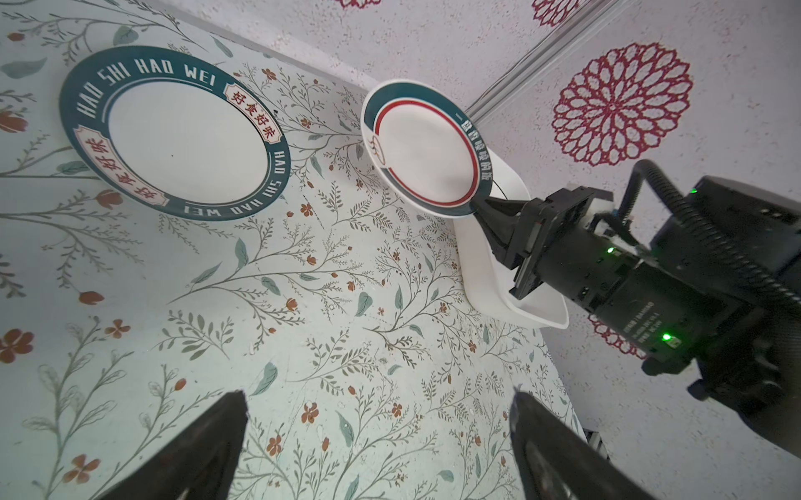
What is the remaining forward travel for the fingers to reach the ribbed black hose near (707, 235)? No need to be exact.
about 3 in
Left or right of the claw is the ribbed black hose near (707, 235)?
right
